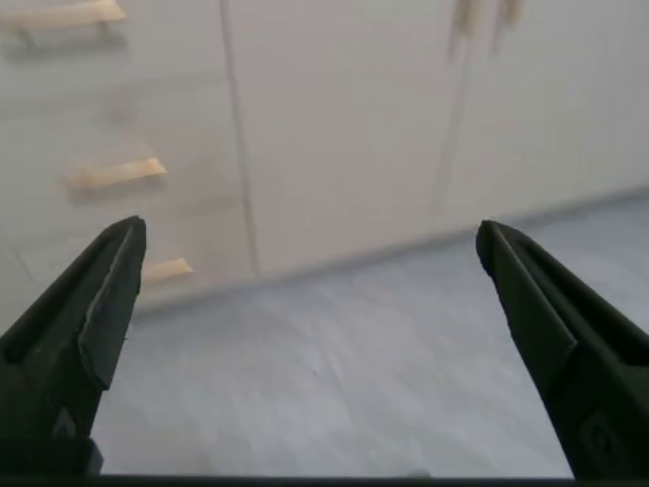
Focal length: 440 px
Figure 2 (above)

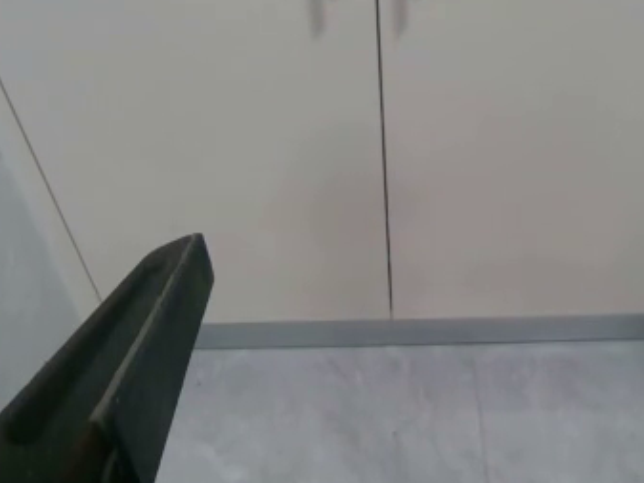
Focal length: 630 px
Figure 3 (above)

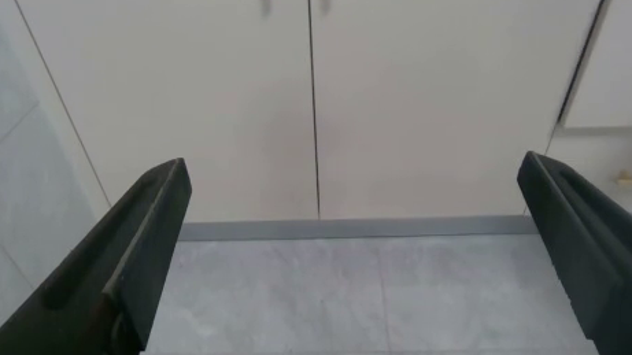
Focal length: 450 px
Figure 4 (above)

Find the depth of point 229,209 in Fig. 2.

83.1 centimetres

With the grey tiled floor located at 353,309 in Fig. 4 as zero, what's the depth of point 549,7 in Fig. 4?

-23.4 centimetres

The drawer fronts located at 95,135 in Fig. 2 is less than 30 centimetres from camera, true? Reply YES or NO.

NO

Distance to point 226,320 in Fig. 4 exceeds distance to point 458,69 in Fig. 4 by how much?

16.5 centimetres

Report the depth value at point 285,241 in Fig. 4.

98.8 centimetres

